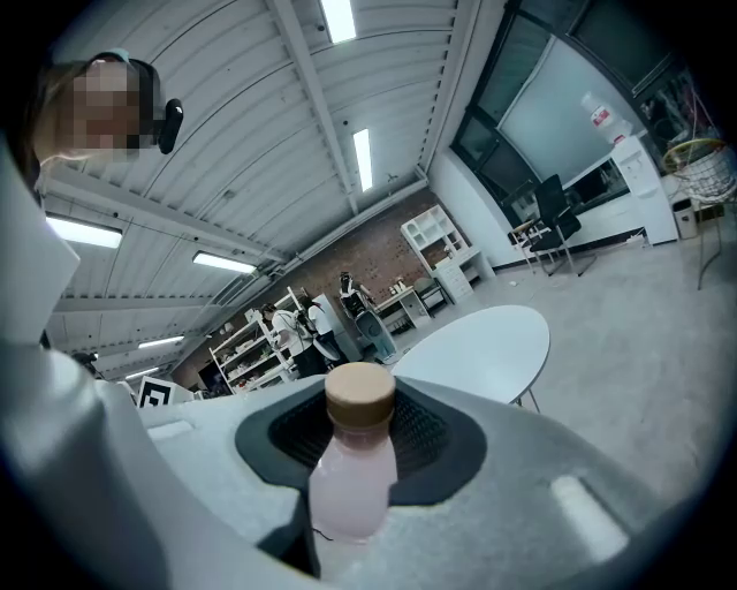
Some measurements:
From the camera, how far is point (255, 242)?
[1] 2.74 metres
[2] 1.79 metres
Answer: [1]
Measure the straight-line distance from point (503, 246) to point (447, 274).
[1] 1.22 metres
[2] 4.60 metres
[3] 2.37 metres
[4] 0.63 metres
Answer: [1]
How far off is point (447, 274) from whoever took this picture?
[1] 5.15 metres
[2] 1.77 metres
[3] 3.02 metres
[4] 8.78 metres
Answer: [3]
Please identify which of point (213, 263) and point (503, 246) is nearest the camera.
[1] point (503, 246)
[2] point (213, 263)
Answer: [2]
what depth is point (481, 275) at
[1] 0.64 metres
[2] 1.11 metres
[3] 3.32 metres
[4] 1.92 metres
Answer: [3]
